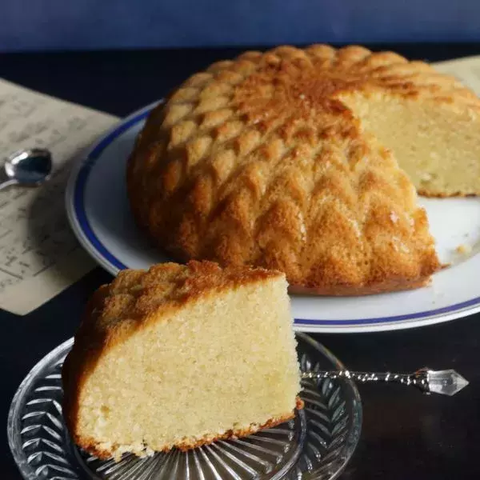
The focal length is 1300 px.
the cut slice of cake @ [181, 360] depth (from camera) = 55.6 centimeters
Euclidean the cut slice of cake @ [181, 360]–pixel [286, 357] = 5.0 centimeters
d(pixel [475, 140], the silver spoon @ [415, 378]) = 20.7 centimeters
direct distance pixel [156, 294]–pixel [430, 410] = 14.3 centimeters
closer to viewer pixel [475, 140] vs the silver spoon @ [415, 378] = the silver spoon @ [415, 378]
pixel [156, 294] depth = 56.0 centimeters
